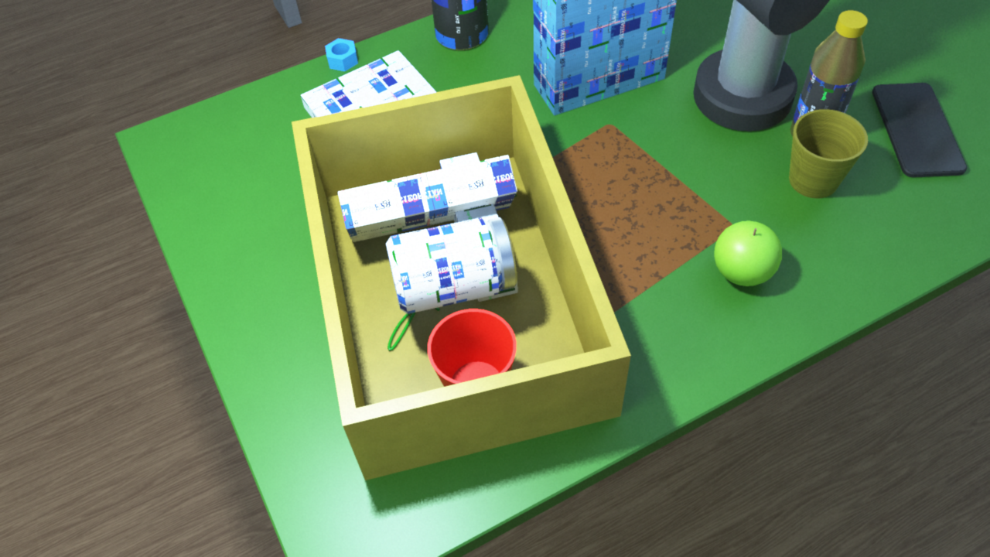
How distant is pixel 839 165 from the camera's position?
98.0 cm

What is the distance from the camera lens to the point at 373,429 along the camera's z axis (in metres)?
0.785

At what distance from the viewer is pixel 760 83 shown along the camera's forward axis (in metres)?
1.075

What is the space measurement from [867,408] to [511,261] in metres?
1.198

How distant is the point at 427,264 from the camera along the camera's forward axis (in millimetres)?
860

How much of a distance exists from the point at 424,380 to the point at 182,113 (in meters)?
0.527

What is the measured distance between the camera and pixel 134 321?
6.485 ft

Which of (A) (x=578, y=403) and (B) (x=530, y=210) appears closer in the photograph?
(A) (x=578, y=403)

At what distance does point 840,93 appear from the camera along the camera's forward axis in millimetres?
1015

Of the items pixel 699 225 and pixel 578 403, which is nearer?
pixel 578 403

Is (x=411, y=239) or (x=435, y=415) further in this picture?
(x=411, y=239)

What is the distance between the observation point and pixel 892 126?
1.093 m

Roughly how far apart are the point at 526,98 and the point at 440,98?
0.096 m

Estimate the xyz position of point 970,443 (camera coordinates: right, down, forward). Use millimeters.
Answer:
(924, 321, 1733)

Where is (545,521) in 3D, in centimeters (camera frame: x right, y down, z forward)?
(9.5, 45.8, 167.7)

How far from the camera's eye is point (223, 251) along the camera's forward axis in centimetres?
103.3

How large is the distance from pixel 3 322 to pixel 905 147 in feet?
6.081

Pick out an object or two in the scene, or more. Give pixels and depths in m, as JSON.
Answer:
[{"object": "jar", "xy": [452, 264], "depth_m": 0.863}, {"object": "cup", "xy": [827, 142], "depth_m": 1.046}]
